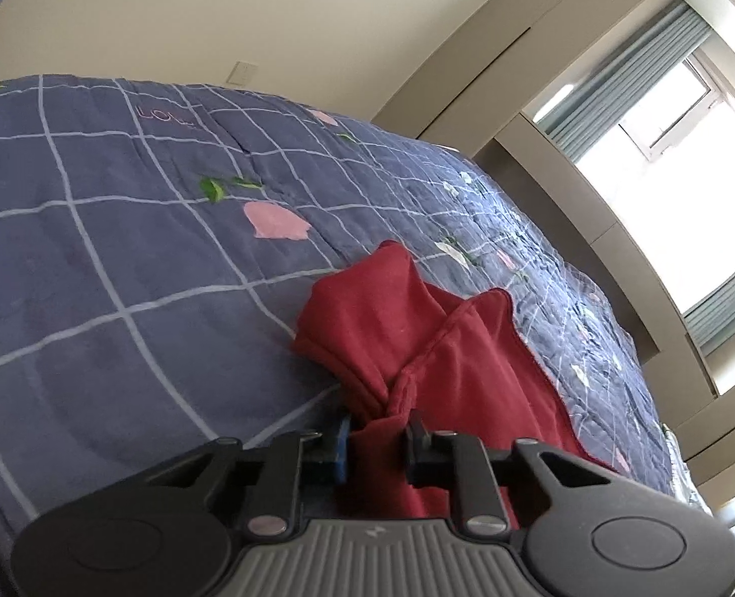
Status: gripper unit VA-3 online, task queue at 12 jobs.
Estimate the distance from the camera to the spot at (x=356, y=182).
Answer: 36.0 centimeters
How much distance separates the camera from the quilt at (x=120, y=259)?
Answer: 13.7 centimeters
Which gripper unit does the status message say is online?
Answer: VA-3
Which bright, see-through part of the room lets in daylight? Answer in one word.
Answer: Window
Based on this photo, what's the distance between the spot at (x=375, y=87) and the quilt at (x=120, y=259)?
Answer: 182.0 centimeters
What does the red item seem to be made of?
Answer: Soft fabric
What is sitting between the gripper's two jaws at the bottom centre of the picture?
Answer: It is a bunched-up piece of red cloth.
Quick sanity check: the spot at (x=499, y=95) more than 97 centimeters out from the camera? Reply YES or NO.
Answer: YES
